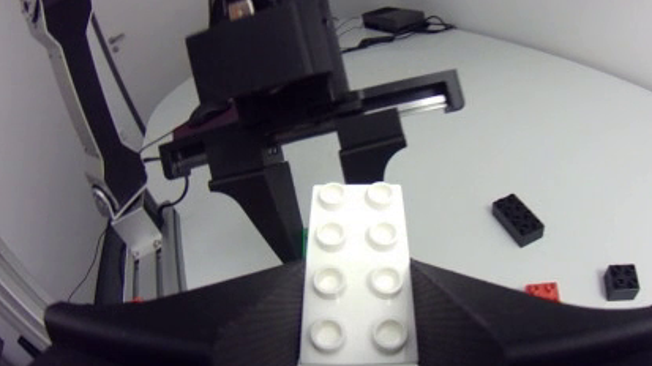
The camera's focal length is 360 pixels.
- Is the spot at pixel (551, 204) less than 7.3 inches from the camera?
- No.
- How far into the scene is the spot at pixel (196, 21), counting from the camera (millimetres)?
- 2545 millimetres.
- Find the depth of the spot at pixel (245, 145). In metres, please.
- 0.167 metres.
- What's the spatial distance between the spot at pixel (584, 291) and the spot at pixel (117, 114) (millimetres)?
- 3139 millimetres.
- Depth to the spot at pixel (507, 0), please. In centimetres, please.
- 73.7 centimetres.
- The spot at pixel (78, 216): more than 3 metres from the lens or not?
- No.
